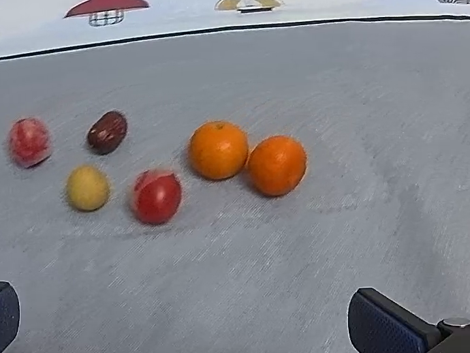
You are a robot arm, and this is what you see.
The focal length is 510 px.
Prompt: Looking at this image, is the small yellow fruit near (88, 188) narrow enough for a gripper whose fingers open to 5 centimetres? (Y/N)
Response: Y

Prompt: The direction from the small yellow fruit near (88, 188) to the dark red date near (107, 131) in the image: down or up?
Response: Up

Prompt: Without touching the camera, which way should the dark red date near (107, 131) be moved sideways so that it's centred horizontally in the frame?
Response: Right

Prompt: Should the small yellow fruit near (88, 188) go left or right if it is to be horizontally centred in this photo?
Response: Right

